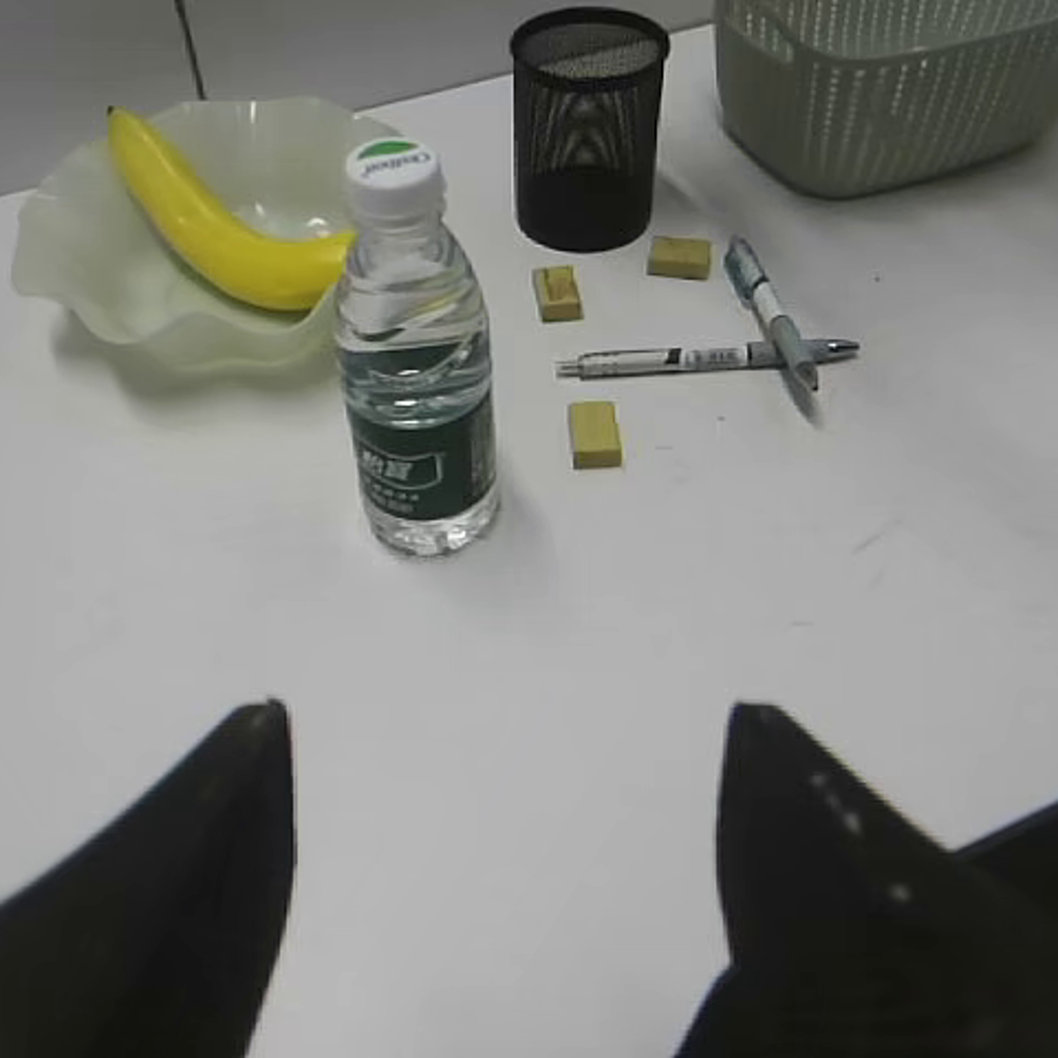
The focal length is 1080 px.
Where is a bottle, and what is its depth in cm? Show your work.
Location: (411, 375)
Edges: (337, 352), (491, 337)
Apparent size = √((491 − 337)² + (352 − 337)²) = 155 px
True size ≈ 5.5 cm
Depth = focal length × true size / apparent size = 1080 × 5.5 / 155 = 38.3 cm
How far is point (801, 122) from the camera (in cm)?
59.0
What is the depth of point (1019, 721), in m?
0.391
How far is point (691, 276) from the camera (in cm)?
57.9
